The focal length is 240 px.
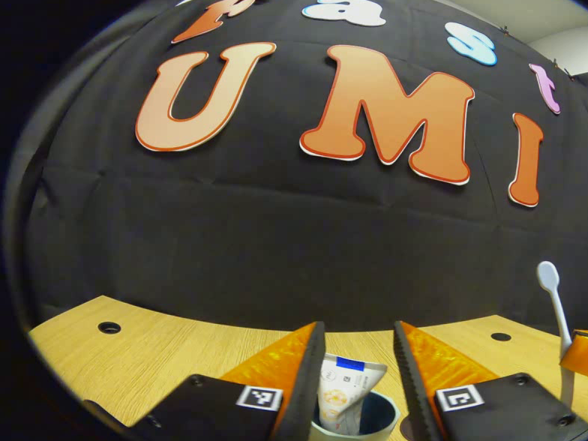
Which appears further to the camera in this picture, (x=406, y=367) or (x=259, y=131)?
(x=259, y=131)

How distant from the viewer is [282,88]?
426 mm

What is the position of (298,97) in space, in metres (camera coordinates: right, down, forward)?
(-0.009, -0.280, 0.427)

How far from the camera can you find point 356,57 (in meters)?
0.413

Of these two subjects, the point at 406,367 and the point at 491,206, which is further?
the point at 491,206

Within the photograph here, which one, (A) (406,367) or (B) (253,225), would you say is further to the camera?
(B) (253,225)

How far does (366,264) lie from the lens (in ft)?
1.494

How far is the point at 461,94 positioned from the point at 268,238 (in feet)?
1.993

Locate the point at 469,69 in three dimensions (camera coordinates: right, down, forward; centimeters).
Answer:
(45.0, -52.0, 41.9)

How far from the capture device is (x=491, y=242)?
43.6cm

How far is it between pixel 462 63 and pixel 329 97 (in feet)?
1.480

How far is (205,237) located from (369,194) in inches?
13.20

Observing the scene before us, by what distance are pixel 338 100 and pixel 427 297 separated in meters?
0.531

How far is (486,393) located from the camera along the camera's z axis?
0.118 ft

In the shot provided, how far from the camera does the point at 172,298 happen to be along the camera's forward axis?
1.534 feet

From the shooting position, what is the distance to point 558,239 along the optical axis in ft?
1.421

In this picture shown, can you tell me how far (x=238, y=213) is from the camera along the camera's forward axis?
1.473 feet
